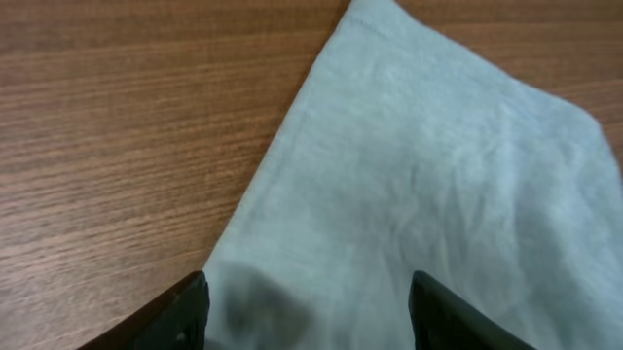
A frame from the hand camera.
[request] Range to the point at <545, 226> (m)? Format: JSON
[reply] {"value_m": 0.16}
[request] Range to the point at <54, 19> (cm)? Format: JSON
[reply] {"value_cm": 13}
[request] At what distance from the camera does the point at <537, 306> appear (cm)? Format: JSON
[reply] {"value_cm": 14}
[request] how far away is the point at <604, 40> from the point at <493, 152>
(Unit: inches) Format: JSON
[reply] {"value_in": 5}
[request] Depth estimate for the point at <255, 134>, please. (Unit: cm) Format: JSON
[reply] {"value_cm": 14}
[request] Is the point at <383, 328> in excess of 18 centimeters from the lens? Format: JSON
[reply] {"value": false}
